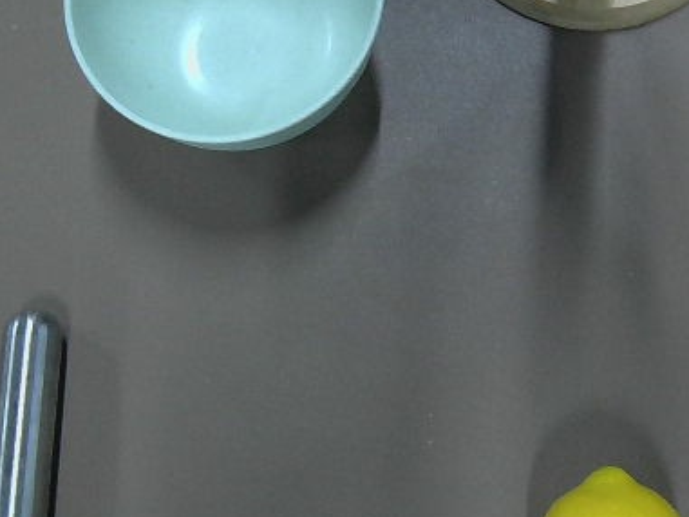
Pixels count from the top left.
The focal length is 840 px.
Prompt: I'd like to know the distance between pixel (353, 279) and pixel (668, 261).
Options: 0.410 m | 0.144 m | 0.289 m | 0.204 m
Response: 0.144 m

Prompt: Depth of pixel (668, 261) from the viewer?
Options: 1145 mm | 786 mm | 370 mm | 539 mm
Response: 370 mm

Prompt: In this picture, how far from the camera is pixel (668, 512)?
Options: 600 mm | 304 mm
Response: 304 mm

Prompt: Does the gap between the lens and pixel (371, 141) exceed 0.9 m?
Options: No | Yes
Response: No

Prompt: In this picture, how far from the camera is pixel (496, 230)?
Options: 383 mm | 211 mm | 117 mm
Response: 383 mm

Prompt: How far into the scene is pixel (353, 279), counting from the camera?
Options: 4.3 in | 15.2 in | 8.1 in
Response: 15.2 in

